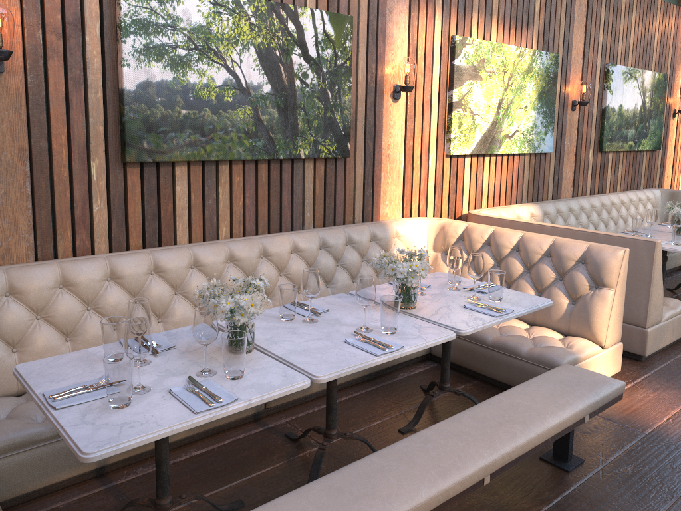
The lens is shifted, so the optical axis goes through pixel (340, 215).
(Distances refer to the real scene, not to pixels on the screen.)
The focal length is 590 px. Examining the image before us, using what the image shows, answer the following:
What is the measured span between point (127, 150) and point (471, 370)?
2480mm

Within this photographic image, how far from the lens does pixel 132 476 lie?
263 cm

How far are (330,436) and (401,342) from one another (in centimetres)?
61

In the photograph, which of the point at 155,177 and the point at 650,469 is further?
the point at 155,177

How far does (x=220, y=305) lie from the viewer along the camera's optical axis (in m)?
2.19

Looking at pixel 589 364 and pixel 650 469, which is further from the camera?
pixel 589 364

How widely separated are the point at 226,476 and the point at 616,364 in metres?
2.50

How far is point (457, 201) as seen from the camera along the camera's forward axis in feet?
17.3

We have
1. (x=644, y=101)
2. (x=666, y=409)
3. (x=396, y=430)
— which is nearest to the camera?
(x=396, y=430)

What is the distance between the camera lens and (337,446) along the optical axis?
2913mm

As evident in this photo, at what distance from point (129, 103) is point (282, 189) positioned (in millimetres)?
1186

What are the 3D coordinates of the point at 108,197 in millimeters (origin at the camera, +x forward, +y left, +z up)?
(3298, 1303, 104)

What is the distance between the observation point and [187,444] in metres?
2.90

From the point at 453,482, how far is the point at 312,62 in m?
2.82

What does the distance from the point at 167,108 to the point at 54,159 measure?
0.66 m

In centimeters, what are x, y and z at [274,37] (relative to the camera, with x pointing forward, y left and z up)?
(375, 42, 113)

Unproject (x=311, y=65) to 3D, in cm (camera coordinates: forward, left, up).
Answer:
(396, 19, 101)

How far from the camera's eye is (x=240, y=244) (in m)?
3.64

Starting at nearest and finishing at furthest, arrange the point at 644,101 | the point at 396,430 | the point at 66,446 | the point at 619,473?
the point at 66,446, the point at 619,473, the point at 396,430, the point at 644,101

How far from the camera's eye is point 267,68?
3.74m

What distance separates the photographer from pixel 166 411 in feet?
6.05

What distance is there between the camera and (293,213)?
4.10 m
